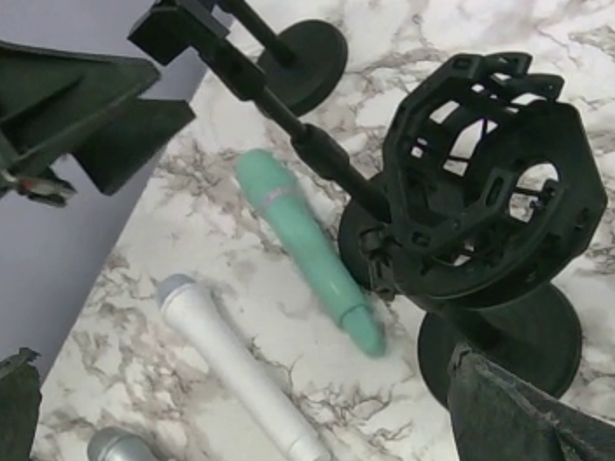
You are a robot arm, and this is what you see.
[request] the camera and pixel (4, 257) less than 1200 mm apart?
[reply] Yes
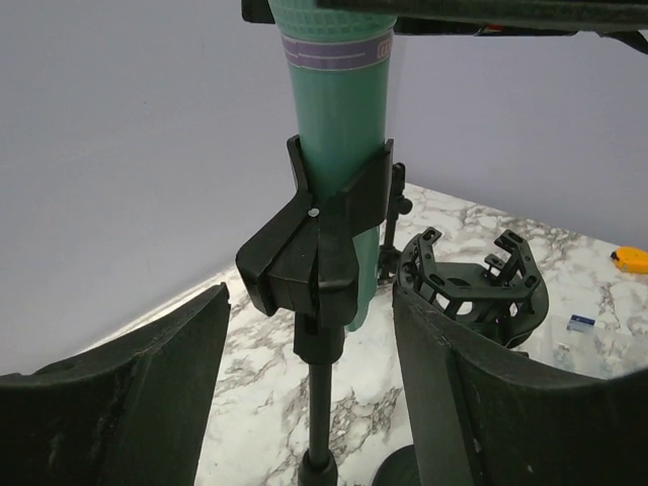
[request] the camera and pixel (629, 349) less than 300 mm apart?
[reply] No
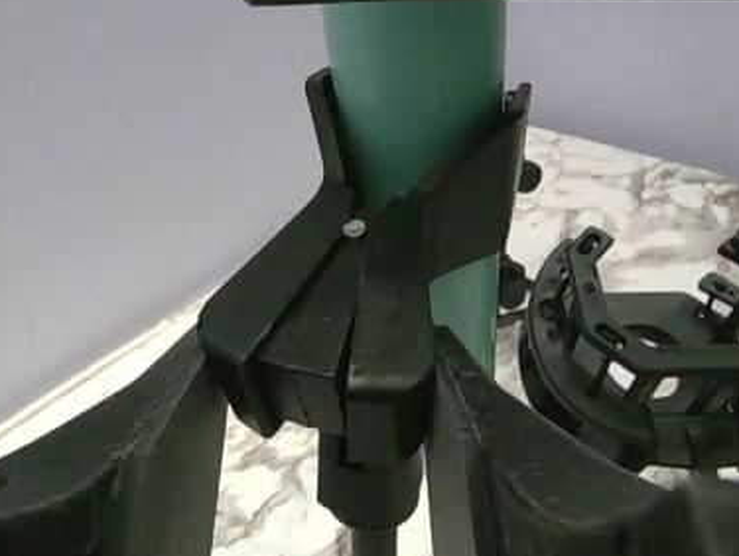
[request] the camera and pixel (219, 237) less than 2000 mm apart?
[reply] Yes
